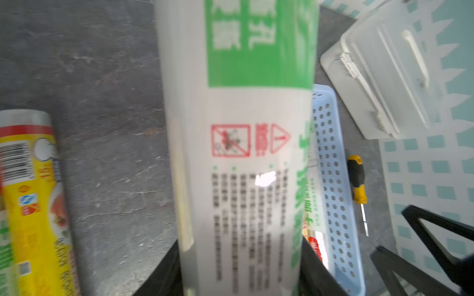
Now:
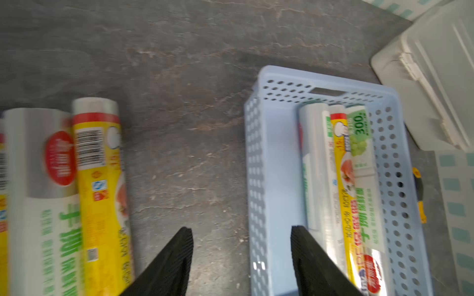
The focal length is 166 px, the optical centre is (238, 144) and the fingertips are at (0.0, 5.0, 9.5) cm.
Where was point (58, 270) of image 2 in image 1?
out of view
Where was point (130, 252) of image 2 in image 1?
[71, 261]
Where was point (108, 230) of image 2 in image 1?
[41, 243]
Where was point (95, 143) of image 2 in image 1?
[21, 157]
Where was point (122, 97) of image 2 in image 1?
[57, 105]
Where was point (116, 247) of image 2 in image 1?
[52, 258]
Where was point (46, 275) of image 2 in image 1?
out of view
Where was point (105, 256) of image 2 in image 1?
[39, 268]
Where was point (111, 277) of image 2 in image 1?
[47, 288]
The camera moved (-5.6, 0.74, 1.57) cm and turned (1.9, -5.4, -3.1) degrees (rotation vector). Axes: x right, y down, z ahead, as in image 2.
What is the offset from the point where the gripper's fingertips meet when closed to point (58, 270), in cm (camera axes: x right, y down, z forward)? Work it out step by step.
Same point in image 1: out of view, so can't triangulate
Depth by eye ≈ 14.8 cm
Right of the camera ≈ -16.1 cm
Down from the camera ≈ 10.6 cm
Offset = (right, down, depth) - fingertips = (-16.1, 10.6, 14.8) - (0.0, 5.0, 9.5) = (-16.1, 5.6, 5.3) cm
Would the fingertips close on that exact spot? no
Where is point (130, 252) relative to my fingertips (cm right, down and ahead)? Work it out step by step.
Same point in image 1: (71, 261)
Lens distortion: small
Without the rotation = (71, 261) rotated by (-1.9, 5.4, 3.1) degrees = (91, 251)
Shift in x = 91 - 130 = -39 px
Pixels from centre = 91 - 238 = -147 px
Depth = (focal length * move right - pixels from centre * move ahead) / shift = (166 * (-5.6) - (-147) * 1.57) / (-39) = (-929.6 - (-230.79)) / (-39) = -698.81 / (-39) = 17.9 cm
Right of the camera ≈ -11.7 cm
Down from the camera ≈ 10.9 cm
Offset = (right, down, depth) - fingertips = (-11.7, 10.9, 17.9) - (0.0, 5.0, 9.5) = (-11.7, 5.9, 8.4) cm
Would the fingertips close on that exact spot? no
